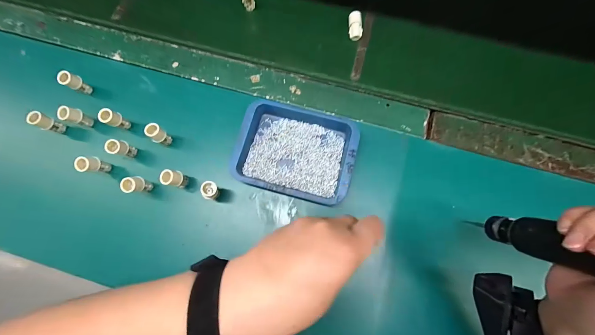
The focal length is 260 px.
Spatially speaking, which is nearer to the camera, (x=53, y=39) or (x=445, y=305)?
(x=445, y=305)

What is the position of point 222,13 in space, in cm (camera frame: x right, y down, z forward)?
(-14.4, -29.6, 49.4)

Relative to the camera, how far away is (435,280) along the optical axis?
1.082 feet

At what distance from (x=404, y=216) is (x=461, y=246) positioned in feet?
0.245

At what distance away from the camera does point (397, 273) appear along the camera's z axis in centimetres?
34.6

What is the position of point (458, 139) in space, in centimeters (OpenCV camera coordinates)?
(22.8, -4.0, 36.3)

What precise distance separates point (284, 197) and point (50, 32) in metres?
0.473

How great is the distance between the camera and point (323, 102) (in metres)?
0.381

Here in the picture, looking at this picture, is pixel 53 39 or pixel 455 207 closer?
pixel 455 207

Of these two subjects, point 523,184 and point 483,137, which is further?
point 483,137

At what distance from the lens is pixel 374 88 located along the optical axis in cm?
39.4

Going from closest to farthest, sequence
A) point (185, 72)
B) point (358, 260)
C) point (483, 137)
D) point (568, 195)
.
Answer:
point (358, 260), point (568, 195), point (483, 137), point (185, 72)

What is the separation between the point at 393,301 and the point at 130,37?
1.832 feet

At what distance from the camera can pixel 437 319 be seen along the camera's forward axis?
0.318 m

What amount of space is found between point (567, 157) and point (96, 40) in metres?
0.721

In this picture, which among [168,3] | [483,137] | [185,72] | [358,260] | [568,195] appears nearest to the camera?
[358,260]

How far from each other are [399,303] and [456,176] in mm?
186

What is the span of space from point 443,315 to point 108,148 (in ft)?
1.538

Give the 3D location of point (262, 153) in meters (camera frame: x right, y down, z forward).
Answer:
(-0.049, -0.019, 0.360)

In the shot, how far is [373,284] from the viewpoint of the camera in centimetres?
35.1

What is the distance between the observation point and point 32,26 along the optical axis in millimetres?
422

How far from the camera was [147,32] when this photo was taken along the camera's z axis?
1.392 ft

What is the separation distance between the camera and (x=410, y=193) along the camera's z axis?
0.358 metres
